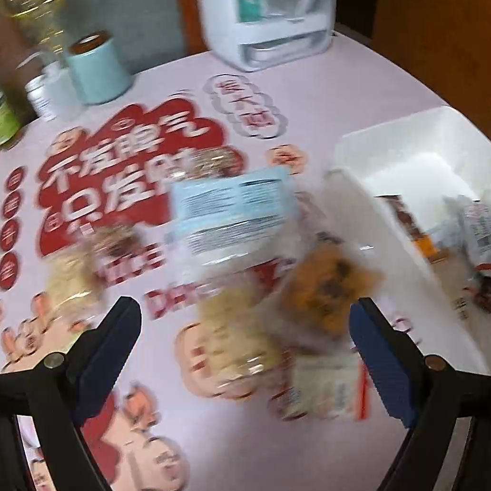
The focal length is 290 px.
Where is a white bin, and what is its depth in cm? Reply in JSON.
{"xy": [410, 142], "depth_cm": 35.3}
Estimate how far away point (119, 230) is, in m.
0.32
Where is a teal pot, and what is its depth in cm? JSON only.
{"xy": [99, 69], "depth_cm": 46.1}
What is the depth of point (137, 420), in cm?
22.8
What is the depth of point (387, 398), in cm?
7.1
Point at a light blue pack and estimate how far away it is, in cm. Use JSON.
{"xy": [232, 204], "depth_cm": 32.4}
